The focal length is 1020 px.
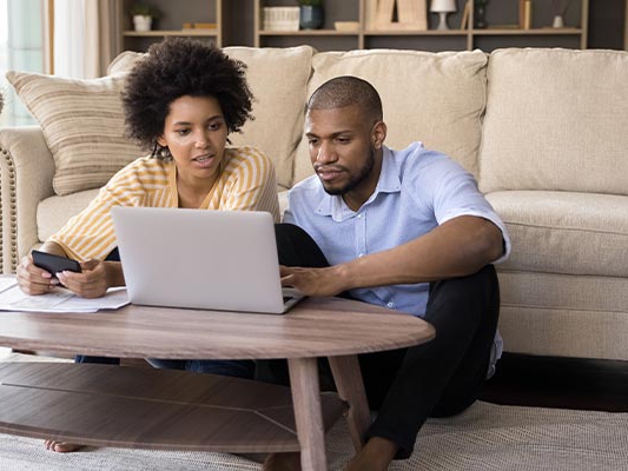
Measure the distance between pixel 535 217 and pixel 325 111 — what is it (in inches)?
31.3

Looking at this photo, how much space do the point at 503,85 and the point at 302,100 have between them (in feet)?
2.17

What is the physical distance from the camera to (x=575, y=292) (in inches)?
100

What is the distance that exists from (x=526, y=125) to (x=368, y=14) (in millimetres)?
3669

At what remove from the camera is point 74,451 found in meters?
2.08

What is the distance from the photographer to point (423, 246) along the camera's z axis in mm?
1877

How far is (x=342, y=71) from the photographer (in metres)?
3.40

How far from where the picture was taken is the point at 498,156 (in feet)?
10.5

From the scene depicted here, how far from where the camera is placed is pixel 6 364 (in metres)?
1.96

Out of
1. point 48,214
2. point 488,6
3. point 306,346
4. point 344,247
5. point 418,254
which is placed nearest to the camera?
point 306,346

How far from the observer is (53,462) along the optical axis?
2.02m

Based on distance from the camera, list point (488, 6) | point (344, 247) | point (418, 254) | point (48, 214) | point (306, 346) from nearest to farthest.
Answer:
point (306, 346)
point (418, 254)
point (344, 247)
point (48, 214)
point (488, 6)

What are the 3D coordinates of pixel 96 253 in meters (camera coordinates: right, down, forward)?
(-0.44, 0.04, 2.09)

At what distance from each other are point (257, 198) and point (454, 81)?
4.32 ft

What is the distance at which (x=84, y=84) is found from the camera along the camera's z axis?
3246mm

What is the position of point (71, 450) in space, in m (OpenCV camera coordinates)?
(-0.49, 0.44, 2.07)

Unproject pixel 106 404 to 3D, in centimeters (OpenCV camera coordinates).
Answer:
(-34, 28, 169)

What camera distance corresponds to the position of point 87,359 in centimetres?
209

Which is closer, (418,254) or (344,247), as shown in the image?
(418,254)

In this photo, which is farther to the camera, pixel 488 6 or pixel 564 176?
pixel 488 6

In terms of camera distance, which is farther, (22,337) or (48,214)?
(48,214)

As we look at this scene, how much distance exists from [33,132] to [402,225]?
137 cm

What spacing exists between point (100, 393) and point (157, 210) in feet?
1.15
